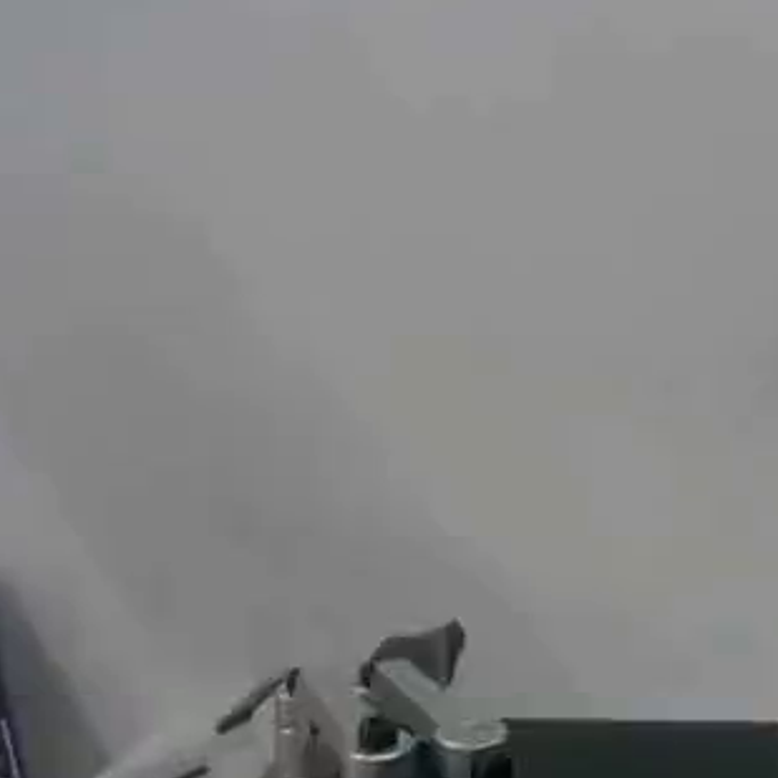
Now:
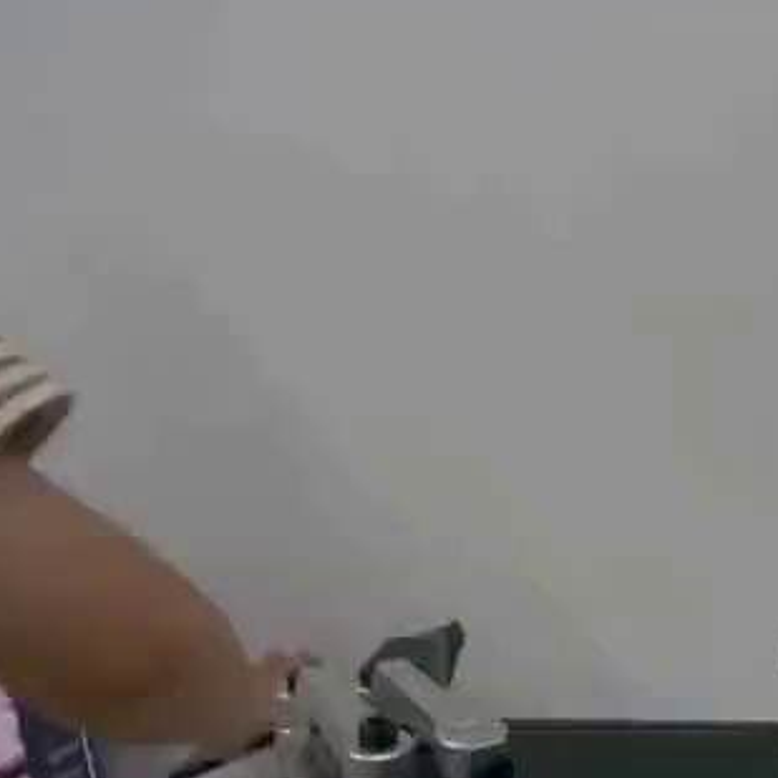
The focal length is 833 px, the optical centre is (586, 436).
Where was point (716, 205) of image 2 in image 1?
[636, 204]
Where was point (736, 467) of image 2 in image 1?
[656, 460]
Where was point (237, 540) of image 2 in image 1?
[164, 530]
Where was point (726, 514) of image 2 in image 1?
[646, 507]
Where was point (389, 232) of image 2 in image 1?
[315, 226]
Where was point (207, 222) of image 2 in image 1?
[133, 213]
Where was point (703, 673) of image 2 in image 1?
[624, 661]
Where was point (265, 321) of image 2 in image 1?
[192, 312]
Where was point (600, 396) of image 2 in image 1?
[524, 390]
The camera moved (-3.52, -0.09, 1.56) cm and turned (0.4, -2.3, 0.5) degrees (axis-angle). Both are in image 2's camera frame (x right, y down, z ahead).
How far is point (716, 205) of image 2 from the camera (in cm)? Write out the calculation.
In image 1: (636, 204)
Lens distortion: small
Without the rotation = (636, 204) rotated by (-0.4, 2.3, -0.5) degrees = (668, 209)
Disparity in x = 668 − 716 = -48 px
Pixels from centre = 668 − 586 = 82 px
Depth = (focal length × move right − pixels from centre × move ahead) / disparity = (833 × (-3.52) − 82 × 1.56) / (-48) = (-2932.16 − 127.92) / (-48) = -3060.08 / (-48) = 63.8 cm
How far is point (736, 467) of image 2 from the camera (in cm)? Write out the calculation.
In image 1: (656, 460)
Lens distortion: small
Without the rotation = (656, 460) rotated by (-0.4, 2.3, -0.5) degrees = (690, 465)
Disparity in x = 690 − 736 = -46 px
Pixels from centre = 690 − 586 = 104 px
Depth = (focal length × move right − pixels from centre × move ahead) / disparity = (833 × (-3.52) − 104 × 1.56) / (-46) = (-2932.16 − 162.24) / (-46) = -3094.4 / (-46) = 67.3 cm
